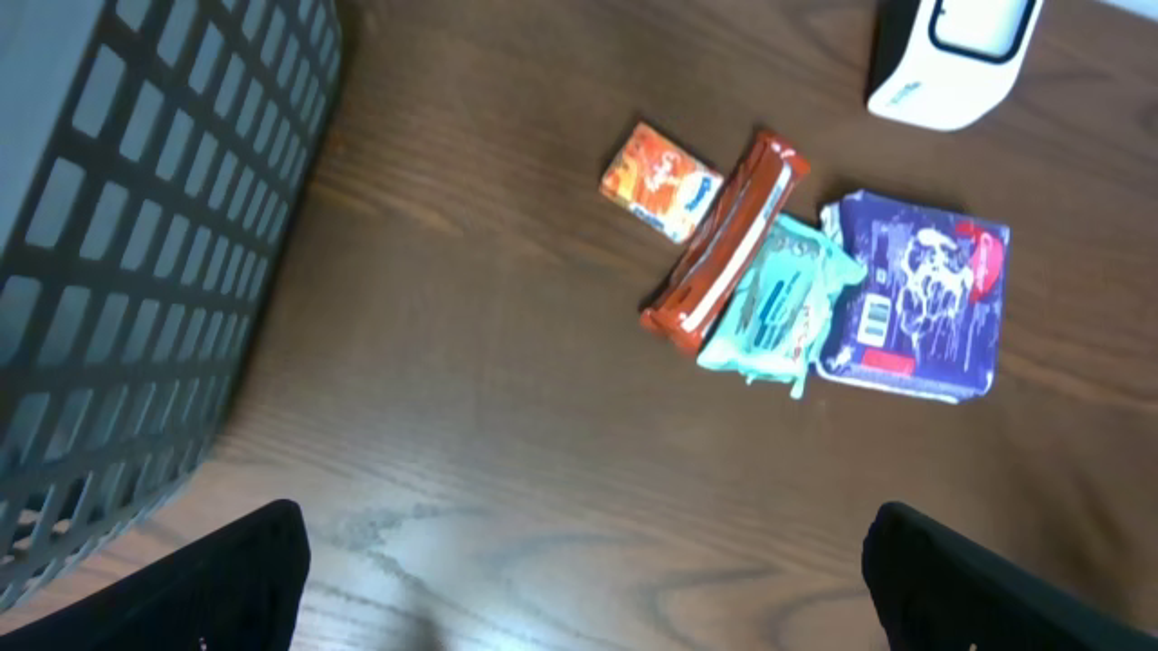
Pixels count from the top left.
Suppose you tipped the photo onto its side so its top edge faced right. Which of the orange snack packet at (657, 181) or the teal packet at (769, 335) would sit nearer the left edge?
the teal packet
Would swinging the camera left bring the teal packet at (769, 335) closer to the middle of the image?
no
